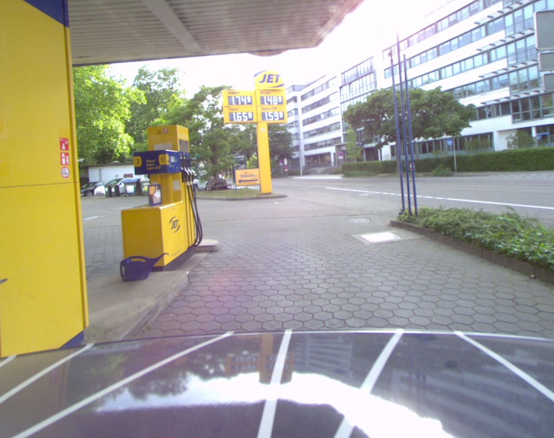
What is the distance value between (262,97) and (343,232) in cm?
1389

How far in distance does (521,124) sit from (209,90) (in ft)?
104

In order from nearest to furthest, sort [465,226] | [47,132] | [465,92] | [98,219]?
[47,132] < [465,226] < [98,219] < [465,92]

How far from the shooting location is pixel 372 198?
56.7 ft

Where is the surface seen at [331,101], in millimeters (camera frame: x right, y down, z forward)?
(11666, -24782, 66585)

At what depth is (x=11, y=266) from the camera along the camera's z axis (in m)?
2.28

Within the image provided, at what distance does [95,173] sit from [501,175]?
38798mm

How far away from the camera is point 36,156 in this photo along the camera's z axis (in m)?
2.44

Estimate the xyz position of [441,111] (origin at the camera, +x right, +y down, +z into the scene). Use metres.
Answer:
(15.38, -9.88, 28.90)

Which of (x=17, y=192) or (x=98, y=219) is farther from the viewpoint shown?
(x=98, y=219)

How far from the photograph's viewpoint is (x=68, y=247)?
280 cm

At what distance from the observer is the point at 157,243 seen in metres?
4.77

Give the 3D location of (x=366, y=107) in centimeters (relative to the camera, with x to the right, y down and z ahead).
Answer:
(917, -1119, 3185)

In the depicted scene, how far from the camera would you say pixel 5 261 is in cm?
224

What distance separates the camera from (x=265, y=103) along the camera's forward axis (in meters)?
20.1

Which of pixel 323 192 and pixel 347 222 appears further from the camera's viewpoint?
pixel 323 192

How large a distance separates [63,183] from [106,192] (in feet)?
92.3

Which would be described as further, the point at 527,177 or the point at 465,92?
the point at 465,92

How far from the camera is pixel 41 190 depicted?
2.50 meters

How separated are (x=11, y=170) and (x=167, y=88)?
196ft

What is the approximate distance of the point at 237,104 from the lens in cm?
1959

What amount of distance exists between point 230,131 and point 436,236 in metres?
25.1

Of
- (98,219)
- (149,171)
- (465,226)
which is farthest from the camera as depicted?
(98,219)
